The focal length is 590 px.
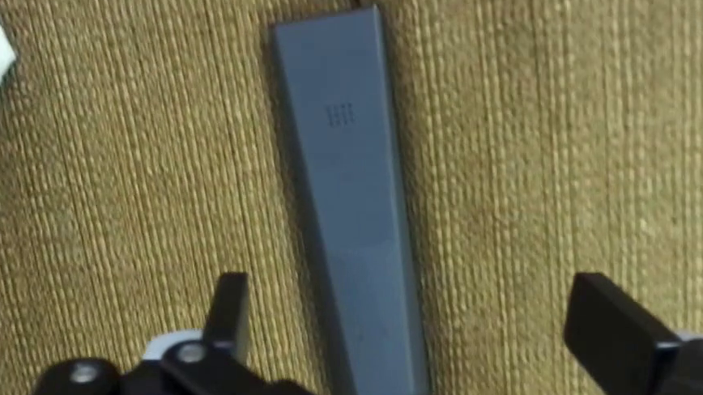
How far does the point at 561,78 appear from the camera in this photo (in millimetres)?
241

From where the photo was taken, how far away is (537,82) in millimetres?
245

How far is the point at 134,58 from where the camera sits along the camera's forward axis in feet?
0.820

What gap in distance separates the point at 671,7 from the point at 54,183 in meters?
0.258

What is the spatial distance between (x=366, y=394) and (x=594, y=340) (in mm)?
131

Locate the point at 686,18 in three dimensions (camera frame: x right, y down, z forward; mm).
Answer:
(121, -65, 234)

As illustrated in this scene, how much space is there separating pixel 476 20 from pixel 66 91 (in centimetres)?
17.4

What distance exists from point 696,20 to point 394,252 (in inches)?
5.47

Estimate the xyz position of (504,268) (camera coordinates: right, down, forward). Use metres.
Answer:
(0.064, 0.030, 0.258)

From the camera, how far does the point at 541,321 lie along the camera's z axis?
0.841 ft

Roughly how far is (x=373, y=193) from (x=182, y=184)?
84 millimetres

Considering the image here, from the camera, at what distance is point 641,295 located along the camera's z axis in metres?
0.256

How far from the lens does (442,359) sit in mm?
266

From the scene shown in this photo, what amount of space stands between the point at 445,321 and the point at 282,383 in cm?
17.8

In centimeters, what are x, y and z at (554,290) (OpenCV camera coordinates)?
(8.3, 3.9, 25.4)

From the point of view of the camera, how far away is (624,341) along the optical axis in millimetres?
137

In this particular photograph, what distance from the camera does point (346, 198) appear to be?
251mm

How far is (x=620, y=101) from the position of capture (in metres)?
0.240
